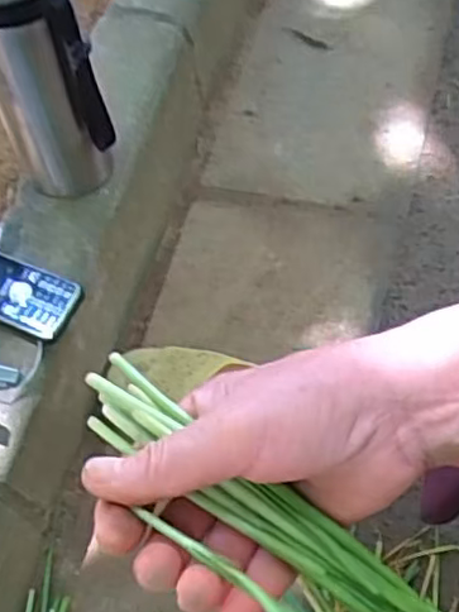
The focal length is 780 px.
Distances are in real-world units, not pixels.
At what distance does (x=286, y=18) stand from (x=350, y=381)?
2.831 ft

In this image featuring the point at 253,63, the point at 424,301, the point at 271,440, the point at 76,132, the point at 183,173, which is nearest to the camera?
the point at 271,440

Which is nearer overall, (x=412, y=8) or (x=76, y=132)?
(x=76, y=132)

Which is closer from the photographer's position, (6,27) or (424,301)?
(6,27)

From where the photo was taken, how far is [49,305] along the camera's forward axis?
2.194 feet

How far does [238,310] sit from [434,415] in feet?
1.825

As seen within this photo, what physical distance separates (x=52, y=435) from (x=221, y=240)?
300mm

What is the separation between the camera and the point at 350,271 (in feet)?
2.725

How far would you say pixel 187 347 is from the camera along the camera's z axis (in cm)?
80.4

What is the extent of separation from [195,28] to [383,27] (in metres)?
0.266

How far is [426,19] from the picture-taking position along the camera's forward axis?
3.361 ft

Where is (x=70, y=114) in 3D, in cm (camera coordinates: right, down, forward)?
(-12.9, -15.4, 68.6)

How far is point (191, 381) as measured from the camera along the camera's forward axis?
2.429 ft

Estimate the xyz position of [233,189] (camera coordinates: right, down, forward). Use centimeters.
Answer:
(0.6, -12.9, 91.1)

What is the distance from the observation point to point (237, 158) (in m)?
0.937

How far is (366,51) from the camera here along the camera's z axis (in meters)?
0.994

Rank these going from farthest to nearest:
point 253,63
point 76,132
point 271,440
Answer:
point 253,63 > point 76,132 > point 271,440

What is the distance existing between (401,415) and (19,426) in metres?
0.441

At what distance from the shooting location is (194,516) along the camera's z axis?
0.307 m

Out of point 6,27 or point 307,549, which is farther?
point 6,27

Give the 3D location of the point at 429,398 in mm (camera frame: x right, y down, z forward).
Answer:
(73, 34, 278)

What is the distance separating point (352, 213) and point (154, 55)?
0.846ft

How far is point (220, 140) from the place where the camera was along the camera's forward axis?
959 millimetres
